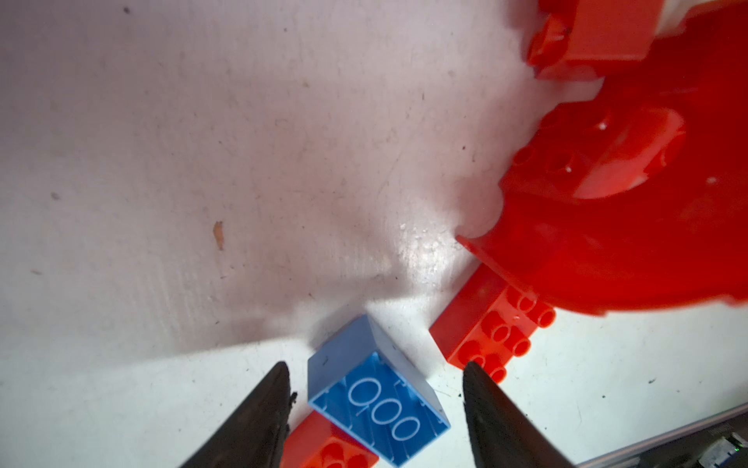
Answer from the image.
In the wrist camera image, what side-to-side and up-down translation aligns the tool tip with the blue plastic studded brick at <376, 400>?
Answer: right 0.0 cm, down 1.0 cm
